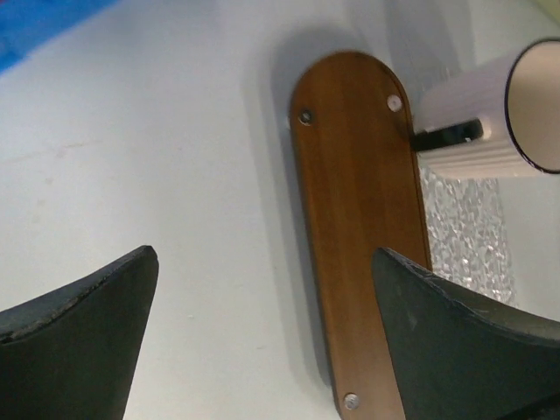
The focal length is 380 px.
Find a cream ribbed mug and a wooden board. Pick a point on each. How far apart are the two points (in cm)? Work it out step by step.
Cream ribbed mug: at (479, 120), depth ≈ 23.8 cm
Wooden board: at (360, 187), depth ≈ 28.8 cm
Gap across the image ≈ 7.5 cm
Depth gap = 28.8 - 23.8 = 5.0 cm
Straight-line distance = √(gap across the image² + depth gap²) = √(7.5² + 5.0²) = 9.0 cm
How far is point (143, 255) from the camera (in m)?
0.135
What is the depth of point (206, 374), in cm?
28.1
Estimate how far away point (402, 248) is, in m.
0.299
